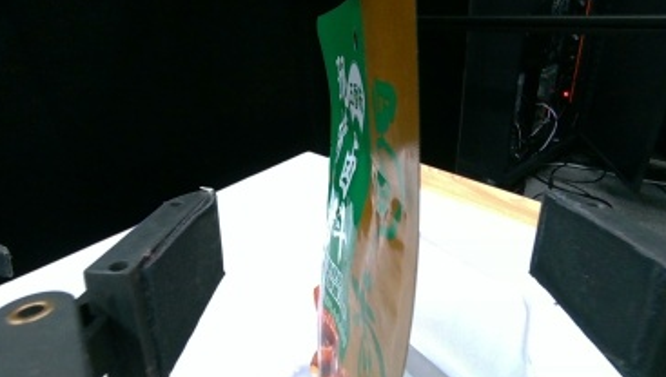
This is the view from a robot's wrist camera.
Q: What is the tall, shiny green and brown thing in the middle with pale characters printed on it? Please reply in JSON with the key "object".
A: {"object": "printed plastic packet"}
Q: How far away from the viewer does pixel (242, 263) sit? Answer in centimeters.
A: 39.8 centimetres
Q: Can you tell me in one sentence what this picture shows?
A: A green and brown packet with pale Chinese-style lettering stands upright between two black gripper jaws, above a white surface with a dark background behind it.
